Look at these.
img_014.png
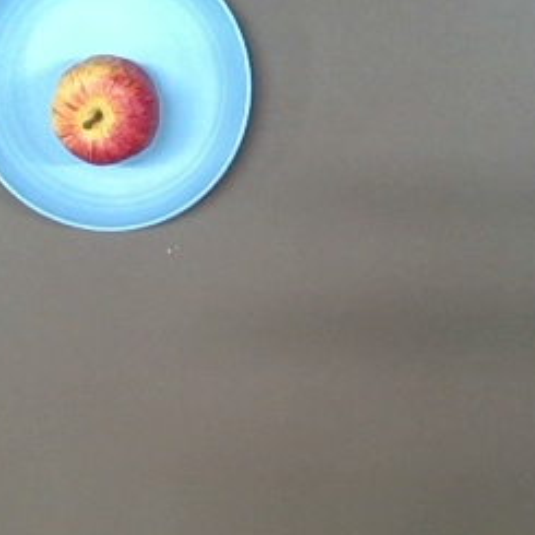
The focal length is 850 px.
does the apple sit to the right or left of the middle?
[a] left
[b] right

a

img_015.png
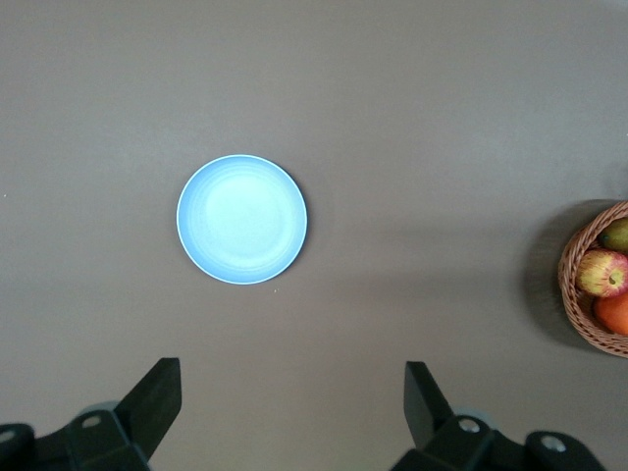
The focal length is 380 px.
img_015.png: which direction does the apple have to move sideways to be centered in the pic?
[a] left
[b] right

a

